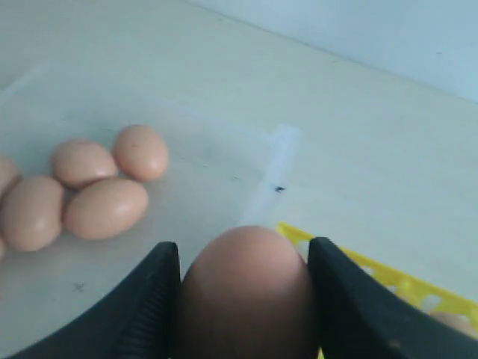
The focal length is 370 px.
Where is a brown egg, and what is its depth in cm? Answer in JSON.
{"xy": [246, 303], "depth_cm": 9.0}
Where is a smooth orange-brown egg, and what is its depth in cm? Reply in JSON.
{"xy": [82, 162], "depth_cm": 28.1}
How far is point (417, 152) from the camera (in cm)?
37.6
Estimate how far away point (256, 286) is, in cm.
9.2
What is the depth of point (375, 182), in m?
0.348
